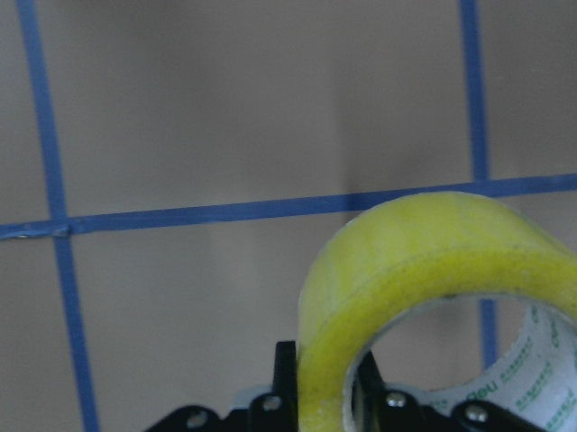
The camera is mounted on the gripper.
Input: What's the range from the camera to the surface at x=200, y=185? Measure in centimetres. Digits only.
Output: 24.6
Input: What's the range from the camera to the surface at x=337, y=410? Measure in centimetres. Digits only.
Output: 12.7
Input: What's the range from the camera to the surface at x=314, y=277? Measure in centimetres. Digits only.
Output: 15.3
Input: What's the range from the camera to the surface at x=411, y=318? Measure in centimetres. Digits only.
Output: 25.2
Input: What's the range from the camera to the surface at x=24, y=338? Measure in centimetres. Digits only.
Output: 25.3
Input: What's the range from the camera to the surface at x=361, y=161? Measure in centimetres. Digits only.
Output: 24.4
